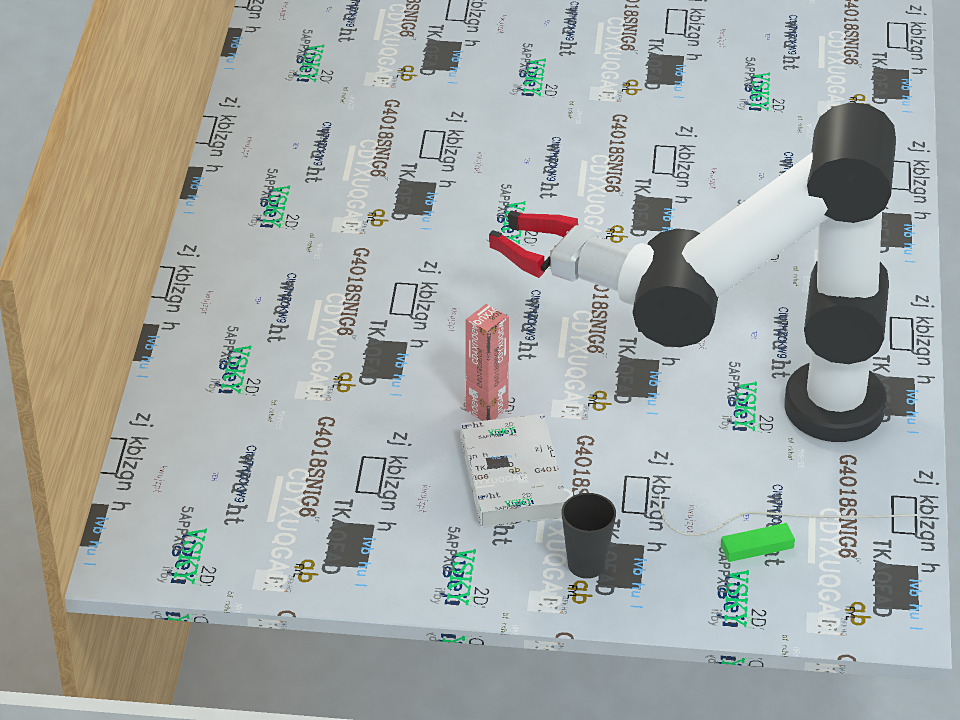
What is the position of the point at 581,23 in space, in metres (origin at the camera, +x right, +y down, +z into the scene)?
(0.171, -0.567, 4.580)

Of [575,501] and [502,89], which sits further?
[502,89]

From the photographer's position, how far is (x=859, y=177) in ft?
11.60

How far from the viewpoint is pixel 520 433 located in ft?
12.54

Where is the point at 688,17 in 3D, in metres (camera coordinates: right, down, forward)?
(0.352, -0.579, 4.593)

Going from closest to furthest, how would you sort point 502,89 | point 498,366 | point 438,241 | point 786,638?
point 786,638, point 498,366, point 438,241, point 502,89

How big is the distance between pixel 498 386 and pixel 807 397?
0.44m

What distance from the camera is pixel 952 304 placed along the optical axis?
521.3 cm

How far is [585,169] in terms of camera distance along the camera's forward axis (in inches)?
169.19

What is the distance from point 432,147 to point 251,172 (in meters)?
0.29

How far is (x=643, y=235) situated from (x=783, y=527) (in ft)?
2.14

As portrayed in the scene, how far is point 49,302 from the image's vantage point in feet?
11.26

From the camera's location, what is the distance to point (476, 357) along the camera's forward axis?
149.93 inches

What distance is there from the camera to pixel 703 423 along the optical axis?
12.731 ft

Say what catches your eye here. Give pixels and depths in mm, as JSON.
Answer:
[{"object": "cup", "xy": [588, 533], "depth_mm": 3587}, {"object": "box", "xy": [487, 363], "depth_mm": 3798}]

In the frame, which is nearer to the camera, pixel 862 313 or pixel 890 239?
pixel 862 313

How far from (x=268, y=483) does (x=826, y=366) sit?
79.7 cm

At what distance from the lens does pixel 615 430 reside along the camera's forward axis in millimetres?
3870
